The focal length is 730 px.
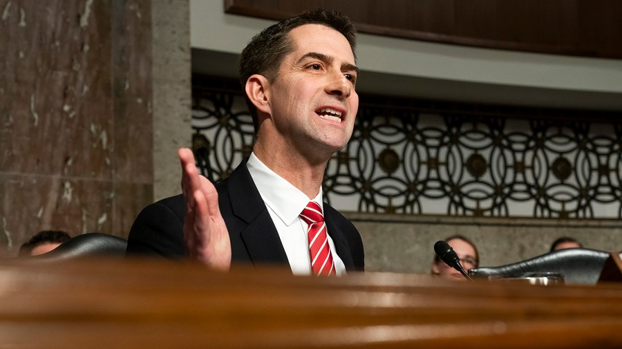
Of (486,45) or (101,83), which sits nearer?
(101,83)

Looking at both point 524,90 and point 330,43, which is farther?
point 524,90

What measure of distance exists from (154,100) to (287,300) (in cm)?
419

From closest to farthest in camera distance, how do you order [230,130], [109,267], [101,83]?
[109,267]
[101,83]
[230,130]

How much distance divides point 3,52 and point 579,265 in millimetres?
3042

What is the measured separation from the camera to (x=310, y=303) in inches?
13.5

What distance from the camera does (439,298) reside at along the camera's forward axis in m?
0.39

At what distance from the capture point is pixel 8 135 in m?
3.70

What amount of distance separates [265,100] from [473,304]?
1876 millimetres

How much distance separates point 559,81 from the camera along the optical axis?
6.23m

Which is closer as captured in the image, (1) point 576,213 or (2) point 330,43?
(2) point 330,43

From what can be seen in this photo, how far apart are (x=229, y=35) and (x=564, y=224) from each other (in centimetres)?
365

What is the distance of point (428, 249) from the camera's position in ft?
20.7

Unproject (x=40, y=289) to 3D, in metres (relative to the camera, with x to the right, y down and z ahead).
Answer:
(-0.11, 0.05, 0.29)

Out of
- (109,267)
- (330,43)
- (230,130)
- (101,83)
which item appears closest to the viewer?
(109,267)

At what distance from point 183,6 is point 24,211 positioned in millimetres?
1717

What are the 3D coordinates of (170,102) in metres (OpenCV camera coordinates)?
(-0.86, -0.44, 4.46)

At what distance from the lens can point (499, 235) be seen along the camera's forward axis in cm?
654

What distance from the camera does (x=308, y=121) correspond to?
2090 millimetres

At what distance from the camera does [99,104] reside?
403 centimetres

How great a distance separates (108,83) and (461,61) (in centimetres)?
307

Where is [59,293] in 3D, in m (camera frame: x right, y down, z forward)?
(-0.10, 0.05, 0.29)

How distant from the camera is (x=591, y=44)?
6.24 m
